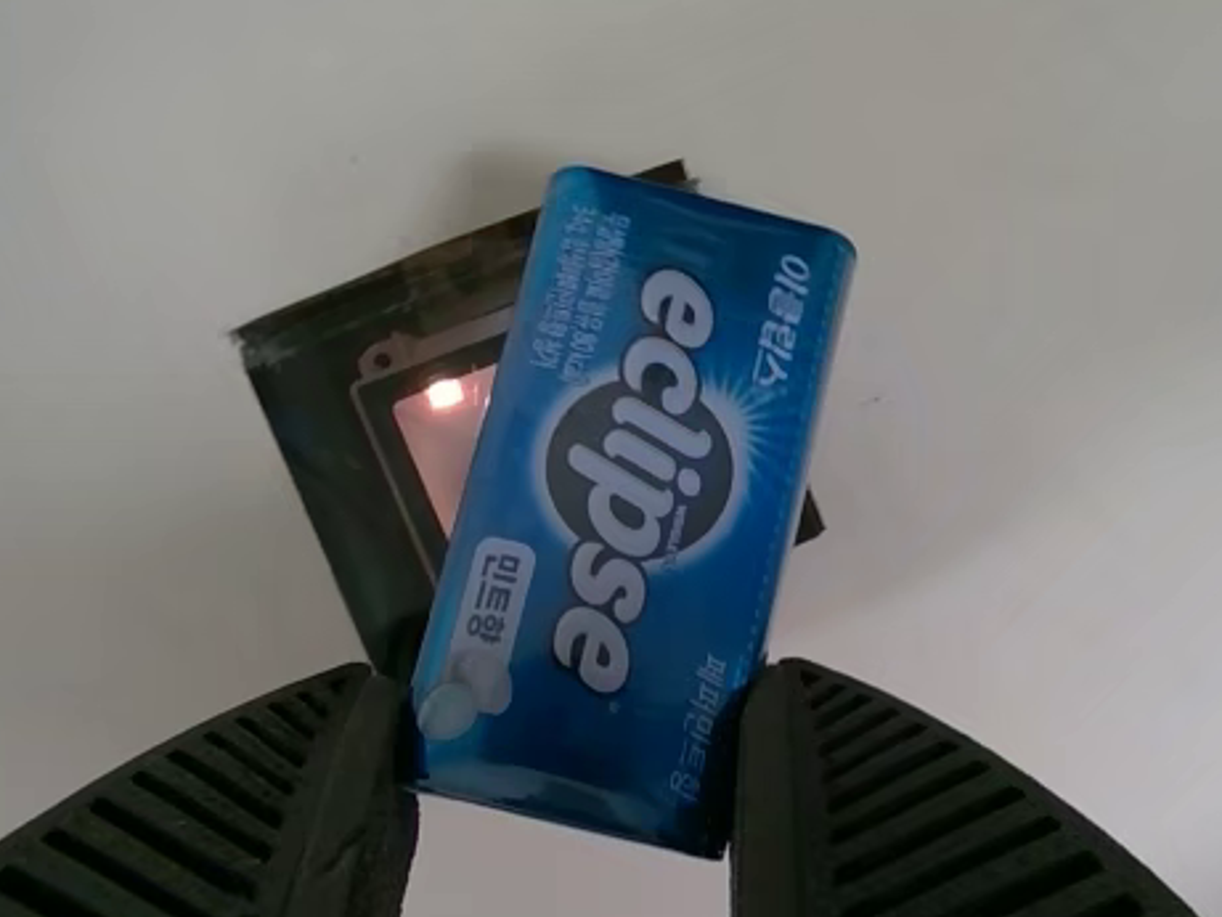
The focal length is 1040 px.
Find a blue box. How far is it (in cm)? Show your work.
Position in the image: (592, 655)
Edges: (555, 821), (701, 196)
Span in the image = √((701 − 555)² + (821 − 196)²) = 642 px
Real span ≈ 7.3 cm
Distance from the camera = focal length × real span ÷ span in the image = 1040 × 7.3 ÷ 642 = 11.8 cm
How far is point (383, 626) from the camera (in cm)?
15.0
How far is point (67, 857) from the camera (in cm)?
8.7
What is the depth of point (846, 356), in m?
0.154
